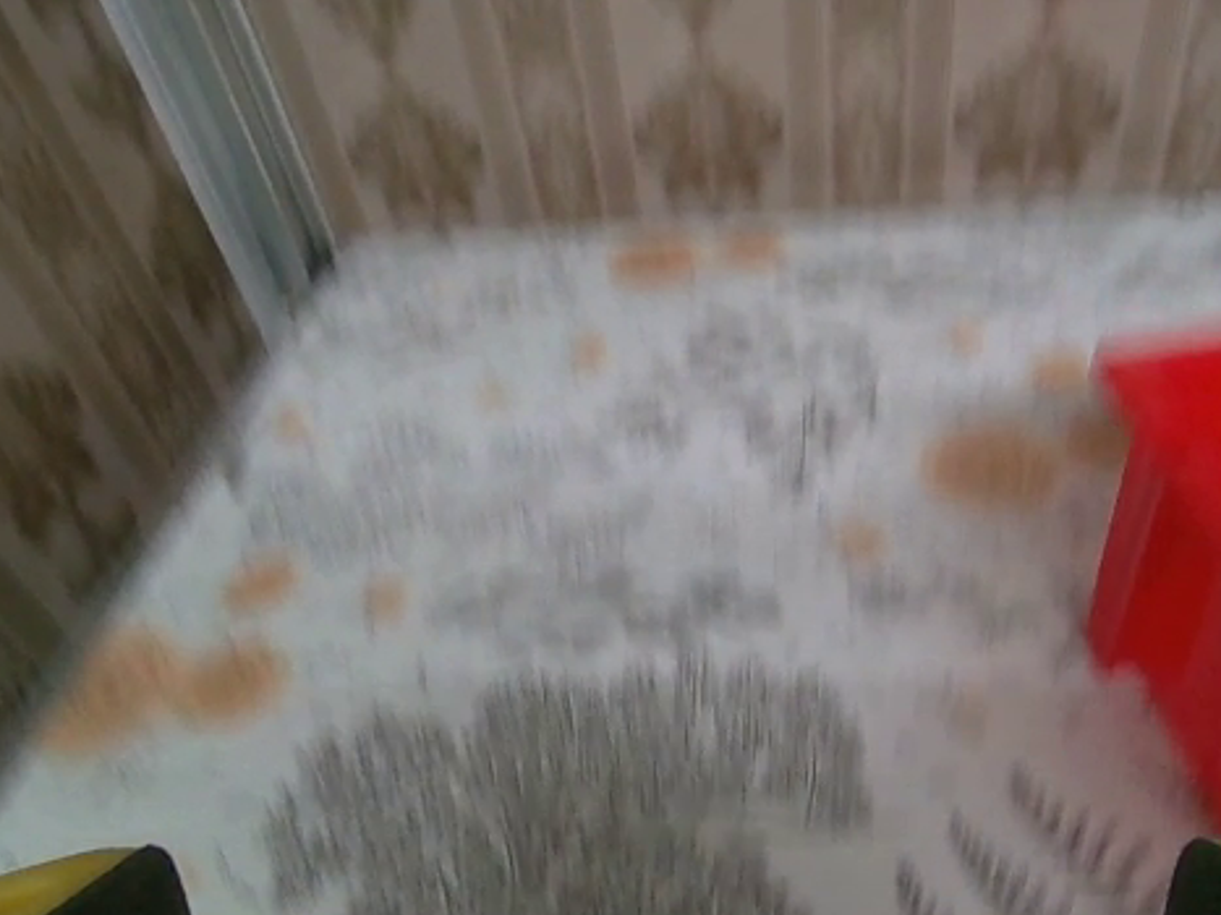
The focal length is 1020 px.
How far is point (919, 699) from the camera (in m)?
0.265
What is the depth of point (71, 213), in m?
0.396
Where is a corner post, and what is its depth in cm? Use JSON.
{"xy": [205, 77], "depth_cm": 44.1}
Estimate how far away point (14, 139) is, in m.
0.367
